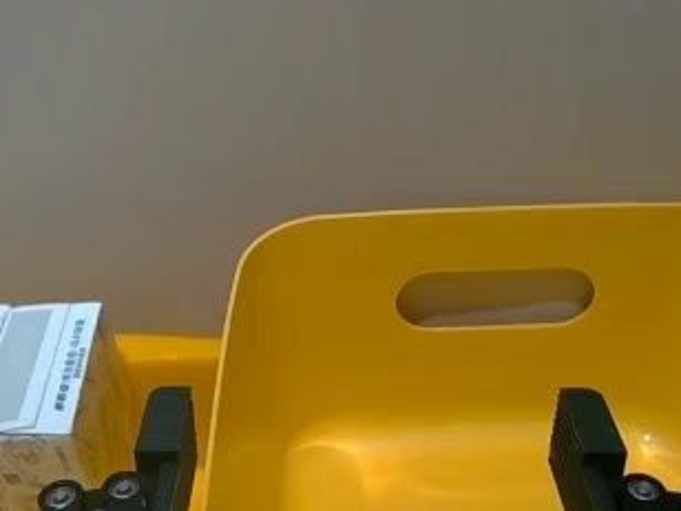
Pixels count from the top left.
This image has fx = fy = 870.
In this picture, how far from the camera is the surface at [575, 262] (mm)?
It's 350 millimetres away.
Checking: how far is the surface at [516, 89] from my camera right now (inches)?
Around 12 inches.
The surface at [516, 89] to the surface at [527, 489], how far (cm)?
Around 17 centimetres, point to point.
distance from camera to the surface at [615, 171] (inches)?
13 inches from the camera.
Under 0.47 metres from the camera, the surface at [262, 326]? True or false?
True
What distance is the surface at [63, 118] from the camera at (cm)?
Around 32 centimetres.
